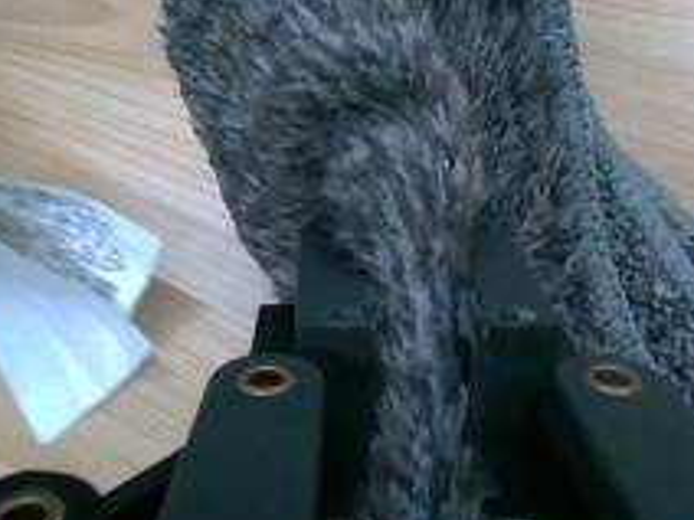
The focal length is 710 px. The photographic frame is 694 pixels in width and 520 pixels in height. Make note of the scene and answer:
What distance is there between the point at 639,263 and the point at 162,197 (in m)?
0.110

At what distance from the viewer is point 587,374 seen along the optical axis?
0.073m

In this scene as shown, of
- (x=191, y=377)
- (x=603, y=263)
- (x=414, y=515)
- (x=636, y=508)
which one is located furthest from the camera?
(x=191, y=377)

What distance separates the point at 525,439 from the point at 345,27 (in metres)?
0.054

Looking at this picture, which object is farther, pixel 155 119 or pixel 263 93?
pixel 155 119

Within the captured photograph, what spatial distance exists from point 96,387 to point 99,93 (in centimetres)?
8.2

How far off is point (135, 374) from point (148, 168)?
0.053 m

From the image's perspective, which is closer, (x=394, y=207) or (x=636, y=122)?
(x=394, y=207)

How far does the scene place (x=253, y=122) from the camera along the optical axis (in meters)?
0.099

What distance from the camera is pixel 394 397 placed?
0.080 m

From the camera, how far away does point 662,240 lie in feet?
0.424

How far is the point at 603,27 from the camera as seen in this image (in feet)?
0.582

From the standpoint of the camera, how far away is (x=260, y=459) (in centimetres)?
6.1

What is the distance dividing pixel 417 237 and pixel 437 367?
0.016m

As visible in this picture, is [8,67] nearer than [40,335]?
No

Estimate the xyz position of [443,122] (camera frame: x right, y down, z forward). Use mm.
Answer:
(12, -17, 90)

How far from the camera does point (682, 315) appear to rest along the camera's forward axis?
0.396ft

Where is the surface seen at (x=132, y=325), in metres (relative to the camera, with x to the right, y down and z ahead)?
(-0.049, 0.015, 0.162)

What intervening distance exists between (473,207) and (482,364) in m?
0.021

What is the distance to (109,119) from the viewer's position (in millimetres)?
187

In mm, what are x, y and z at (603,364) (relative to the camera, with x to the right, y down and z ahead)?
(27, 11, 75)

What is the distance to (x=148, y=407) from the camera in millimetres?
154

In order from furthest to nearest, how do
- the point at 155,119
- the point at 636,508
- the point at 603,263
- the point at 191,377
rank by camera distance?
the point at 155,119 > the point at 191,377 > the point at 603,263 > the point at 636,508
